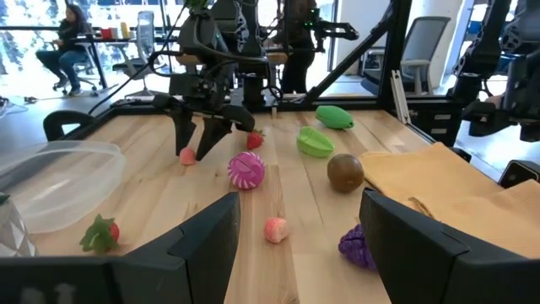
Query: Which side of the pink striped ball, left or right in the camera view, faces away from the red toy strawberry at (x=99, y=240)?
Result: right
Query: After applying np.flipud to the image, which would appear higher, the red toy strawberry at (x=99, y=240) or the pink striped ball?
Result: the red toy strawberry
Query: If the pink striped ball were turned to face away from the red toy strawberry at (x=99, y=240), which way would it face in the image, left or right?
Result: right
